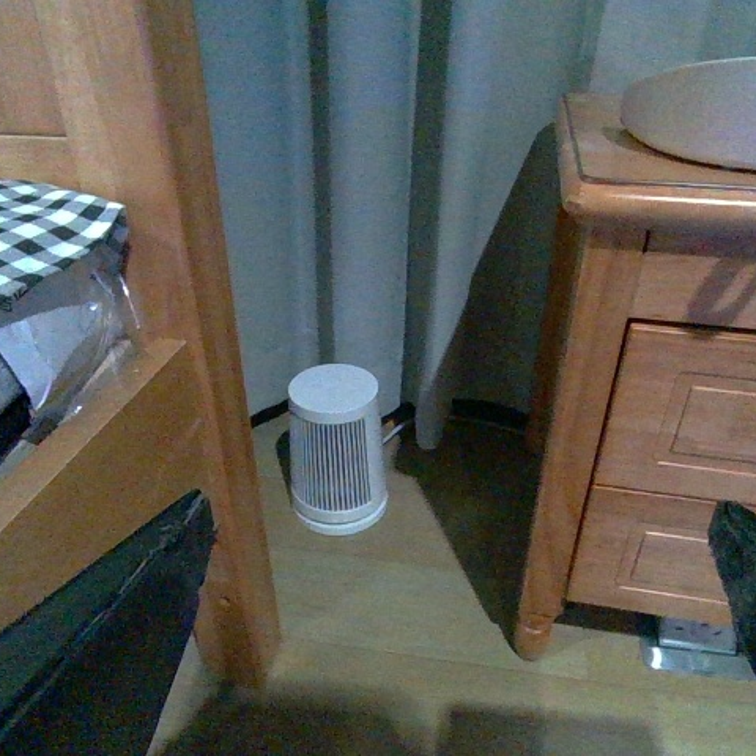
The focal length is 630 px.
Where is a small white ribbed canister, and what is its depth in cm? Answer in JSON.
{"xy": [337, 448], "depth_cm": 78.2}
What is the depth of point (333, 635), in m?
0.692
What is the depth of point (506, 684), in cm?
64.2
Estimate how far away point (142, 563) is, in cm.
8.0
